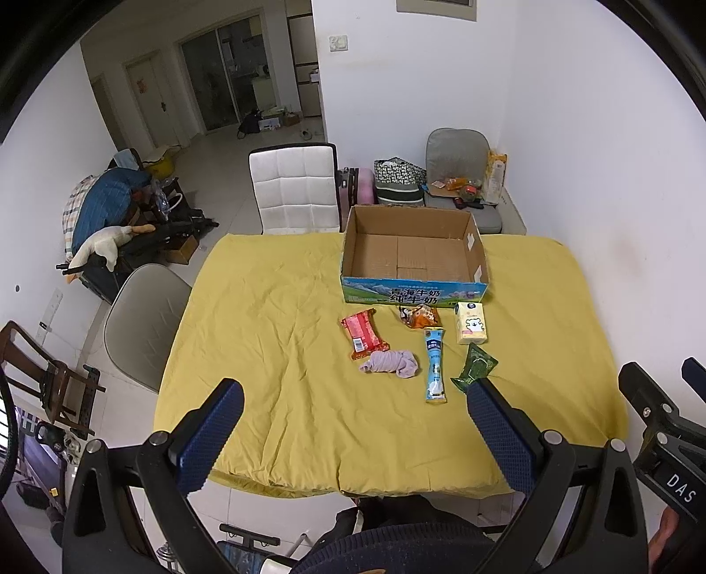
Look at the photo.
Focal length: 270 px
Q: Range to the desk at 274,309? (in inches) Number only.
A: 26.5
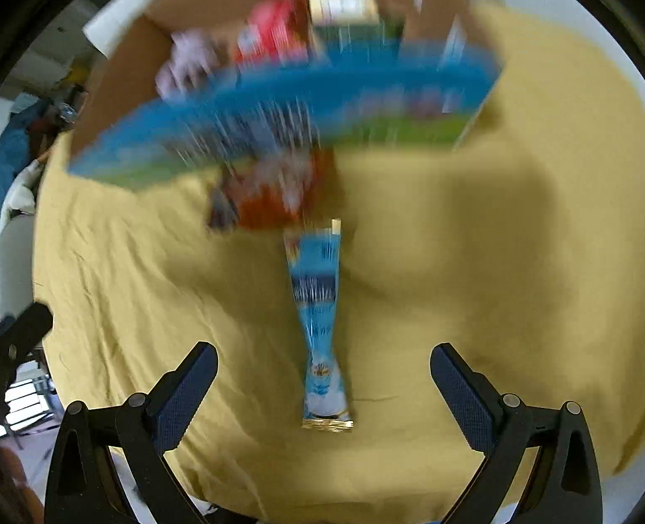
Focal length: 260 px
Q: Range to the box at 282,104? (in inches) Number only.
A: 4.7
